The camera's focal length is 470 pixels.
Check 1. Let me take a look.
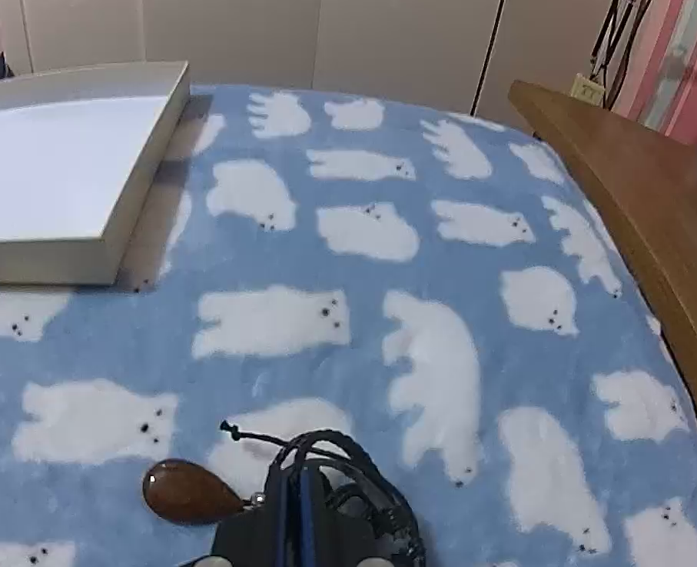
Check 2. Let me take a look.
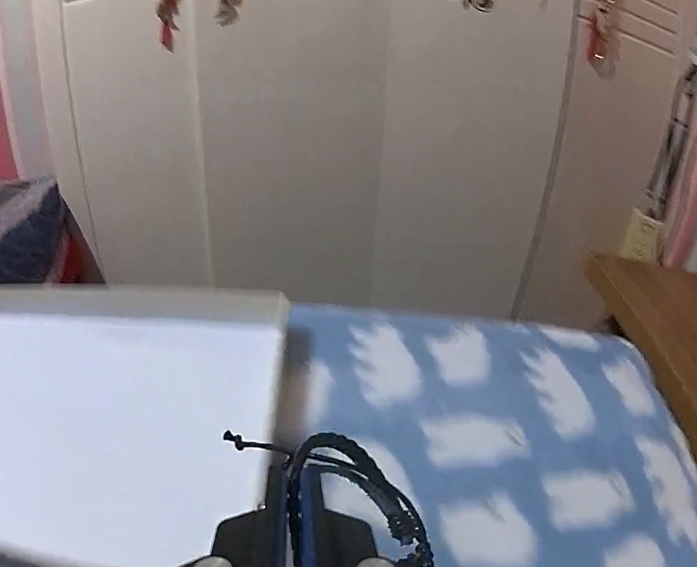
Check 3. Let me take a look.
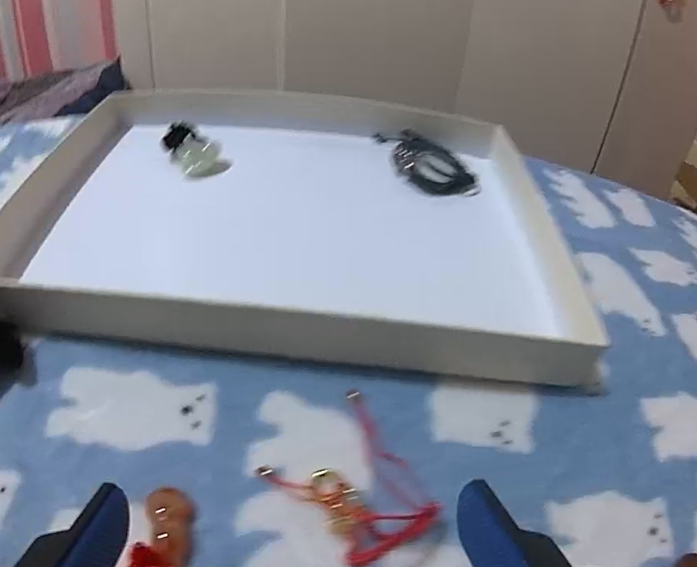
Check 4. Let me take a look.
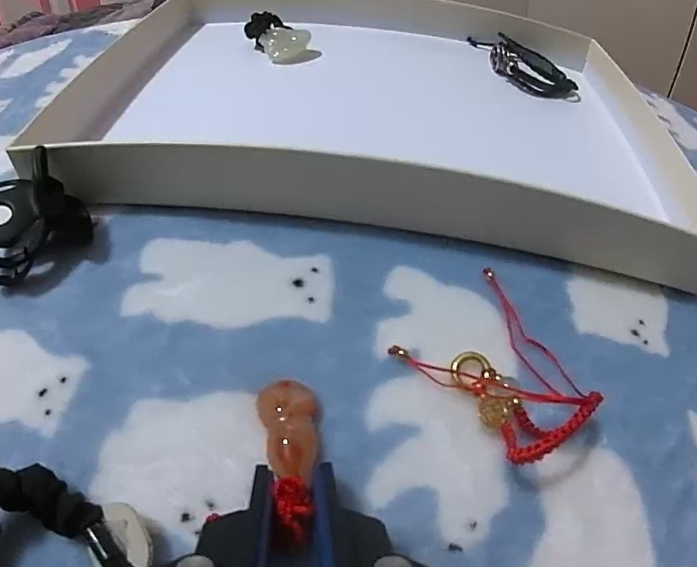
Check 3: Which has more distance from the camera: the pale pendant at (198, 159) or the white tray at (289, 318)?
The pale pendant.

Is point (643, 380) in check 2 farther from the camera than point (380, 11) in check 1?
No.

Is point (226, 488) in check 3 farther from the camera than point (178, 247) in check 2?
No.

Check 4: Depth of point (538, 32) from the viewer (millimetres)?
Approx. 318mm.

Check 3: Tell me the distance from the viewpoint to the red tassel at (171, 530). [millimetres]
Approx. 142mm.

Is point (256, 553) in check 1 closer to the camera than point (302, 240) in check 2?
Yes.

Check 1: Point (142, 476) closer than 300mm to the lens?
Yes.

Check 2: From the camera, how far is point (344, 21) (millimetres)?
Approx. 878mm.

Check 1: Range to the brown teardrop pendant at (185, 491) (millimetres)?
Approx. 154mm.

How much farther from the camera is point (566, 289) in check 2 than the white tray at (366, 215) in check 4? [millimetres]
1020mm.

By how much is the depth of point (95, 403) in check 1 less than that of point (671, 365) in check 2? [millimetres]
228mm.

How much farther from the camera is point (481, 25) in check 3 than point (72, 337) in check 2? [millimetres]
569mm.

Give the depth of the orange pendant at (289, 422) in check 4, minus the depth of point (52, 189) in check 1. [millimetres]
-146mm.

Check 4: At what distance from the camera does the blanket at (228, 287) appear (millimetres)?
Approx. 165mm.

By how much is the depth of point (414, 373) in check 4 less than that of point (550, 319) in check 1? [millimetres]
112mm.

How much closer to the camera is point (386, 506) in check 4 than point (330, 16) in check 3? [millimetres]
807mm.

